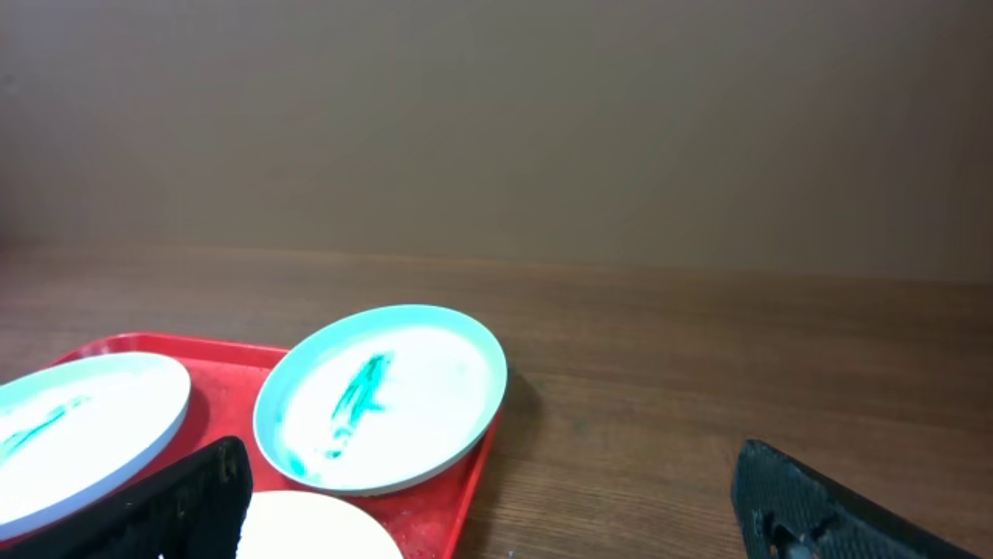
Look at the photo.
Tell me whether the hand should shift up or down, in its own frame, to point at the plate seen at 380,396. down
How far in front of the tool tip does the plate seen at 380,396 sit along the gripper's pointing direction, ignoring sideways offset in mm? 234 millimeters
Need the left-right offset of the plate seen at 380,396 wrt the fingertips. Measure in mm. left by 85 millimeters
